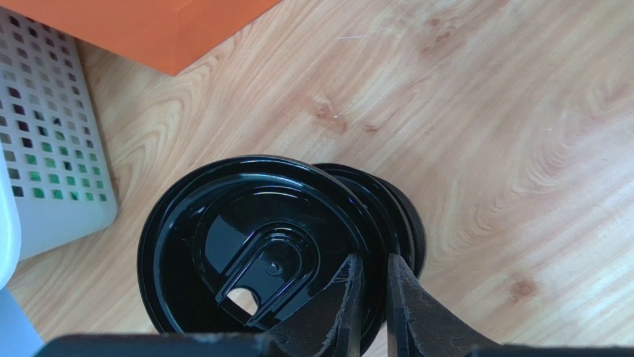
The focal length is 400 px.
If I crop the image to keep only what lies left of the gripper, will the black lid seen at (256, 227) still be in the crop? -> yes
If you were aiming the camera, would you swing it left or right to put the white perforated plastic basket seen at (44, 169) dead centre? -> left
